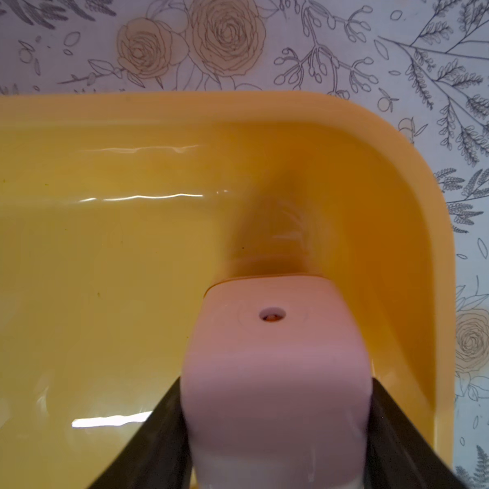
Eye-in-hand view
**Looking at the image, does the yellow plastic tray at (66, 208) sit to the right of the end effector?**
Nope.

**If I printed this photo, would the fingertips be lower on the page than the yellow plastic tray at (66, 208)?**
Yep.

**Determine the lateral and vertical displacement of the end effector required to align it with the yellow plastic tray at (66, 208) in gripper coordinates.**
11 cm to the left, 4 cm up.

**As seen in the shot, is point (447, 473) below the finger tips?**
Yep.

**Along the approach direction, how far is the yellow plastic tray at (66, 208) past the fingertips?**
7 cm.

